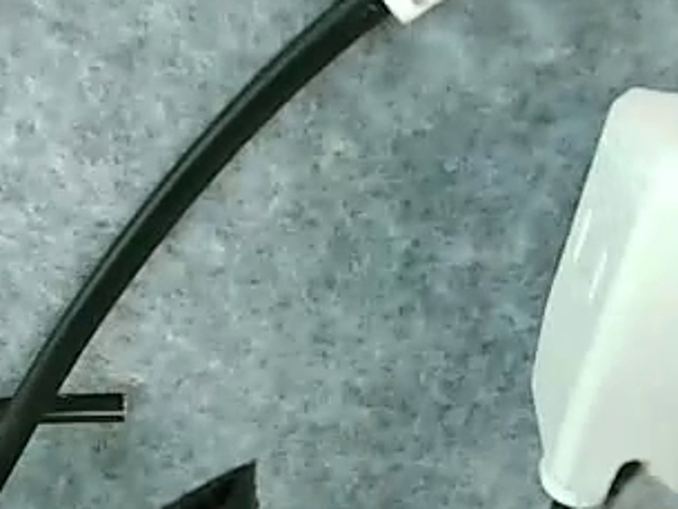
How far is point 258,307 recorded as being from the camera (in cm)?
14.6

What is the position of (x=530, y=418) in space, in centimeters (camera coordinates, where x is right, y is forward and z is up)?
(3.0, 15.6, -2.6)

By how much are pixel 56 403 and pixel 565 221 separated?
0.260ft

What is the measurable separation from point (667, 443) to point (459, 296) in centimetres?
3.6

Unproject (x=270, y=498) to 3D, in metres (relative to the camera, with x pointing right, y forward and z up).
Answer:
(-0.011, 0.161, -0.040)

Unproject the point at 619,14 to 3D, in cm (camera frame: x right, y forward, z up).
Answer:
(3.5, 13.1, 3.0)

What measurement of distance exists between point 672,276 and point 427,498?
64 millimetres

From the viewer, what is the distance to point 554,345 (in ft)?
0.450

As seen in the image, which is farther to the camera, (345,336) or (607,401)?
(345,336)

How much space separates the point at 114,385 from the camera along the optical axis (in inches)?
5.92

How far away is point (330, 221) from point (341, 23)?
0.089 feet

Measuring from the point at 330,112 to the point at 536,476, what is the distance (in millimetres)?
69

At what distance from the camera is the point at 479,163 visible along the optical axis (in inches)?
5.44

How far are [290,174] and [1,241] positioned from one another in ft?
0.136

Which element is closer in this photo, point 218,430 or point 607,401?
point 607,401

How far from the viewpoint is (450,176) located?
13.9cm

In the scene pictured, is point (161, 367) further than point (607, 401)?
Yes

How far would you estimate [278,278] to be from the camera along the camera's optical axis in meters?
0.144

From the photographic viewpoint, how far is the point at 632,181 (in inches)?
4.61

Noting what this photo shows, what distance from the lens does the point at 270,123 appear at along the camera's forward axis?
13.5 cm

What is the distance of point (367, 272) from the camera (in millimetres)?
144
